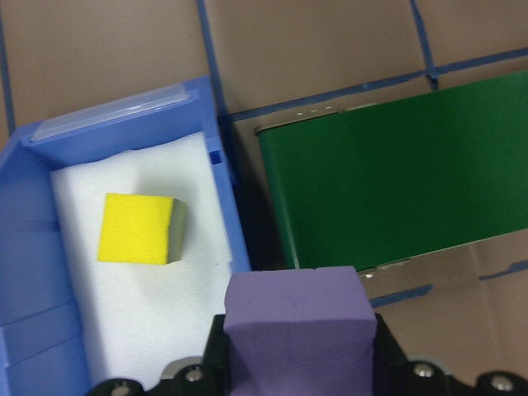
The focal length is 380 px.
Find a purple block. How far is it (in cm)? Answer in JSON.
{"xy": [299, 326], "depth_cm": 13.0}
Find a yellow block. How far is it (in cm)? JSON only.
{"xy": [136, 222], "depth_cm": 33.1}
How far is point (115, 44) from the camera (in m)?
0.448
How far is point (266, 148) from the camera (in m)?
0.365
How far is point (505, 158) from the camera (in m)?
0.360
